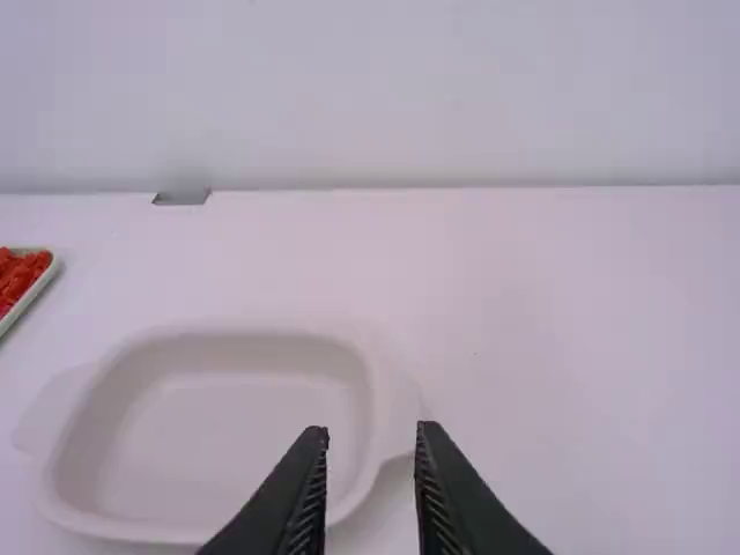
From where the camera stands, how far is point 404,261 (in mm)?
444

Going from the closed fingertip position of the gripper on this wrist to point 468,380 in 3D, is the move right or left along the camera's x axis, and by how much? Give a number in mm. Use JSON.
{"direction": "right", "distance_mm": 71}

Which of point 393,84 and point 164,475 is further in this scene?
point 393,84

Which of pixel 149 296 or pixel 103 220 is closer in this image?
pixel 149 296

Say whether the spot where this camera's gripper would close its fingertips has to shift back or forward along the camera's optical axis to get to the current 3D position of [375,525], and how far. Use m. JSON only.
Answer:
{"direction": "forward", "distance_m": 0.158}

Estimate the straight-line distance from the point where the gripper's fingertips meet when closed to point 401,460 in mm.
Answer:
200

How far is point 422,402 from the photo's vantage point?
0.321 m

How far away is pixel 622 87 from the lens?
0.492m

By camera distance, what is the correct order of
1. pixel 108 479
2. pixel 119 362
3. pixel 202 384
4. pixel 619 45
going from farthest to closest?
pixel 619 45 → pixel 202 384 → pixel 119 362 → pixel 108 479

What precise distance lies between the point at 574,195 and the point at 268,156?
0.369 m

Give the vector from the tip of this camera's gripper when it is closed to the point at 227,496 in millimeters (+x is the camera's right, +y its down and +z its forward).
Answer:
(-87, 93, 174)

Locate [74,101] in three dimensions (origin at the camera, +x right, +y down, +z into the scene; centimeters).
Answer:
(-33.9, -20.7, 51.2)

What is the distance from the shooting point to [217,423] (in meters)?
0.308

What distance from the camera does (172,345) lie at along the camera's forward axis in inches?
12.86

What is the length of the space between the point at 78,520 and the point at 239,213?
356mm

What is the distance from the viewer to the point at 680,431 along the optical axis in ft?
0.984

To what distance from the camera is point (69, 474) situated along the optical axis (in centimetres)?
26.0

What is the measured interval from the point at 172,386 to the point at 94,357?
82mm

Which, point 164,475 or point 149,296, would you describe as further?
point 149,296

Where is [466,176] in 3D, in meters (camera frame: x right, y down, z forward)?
(0.118, -0.132, 0.563)

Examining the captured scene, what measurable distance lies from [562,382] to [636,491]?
0.084 m

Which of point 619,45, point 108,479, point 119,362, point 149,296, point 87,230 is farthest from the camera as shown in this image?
point 87,230

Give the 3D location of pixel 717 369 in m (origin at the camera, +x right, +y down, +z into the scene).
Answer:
(0.261, 0.065, 0.338)

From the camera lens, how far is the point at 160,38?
0.470 metres

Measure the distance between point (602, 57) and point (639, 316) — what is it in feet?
0.924

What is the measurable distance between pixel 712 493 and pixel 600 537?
0.080 m

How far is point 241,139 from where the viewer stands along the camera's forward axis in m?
0.538
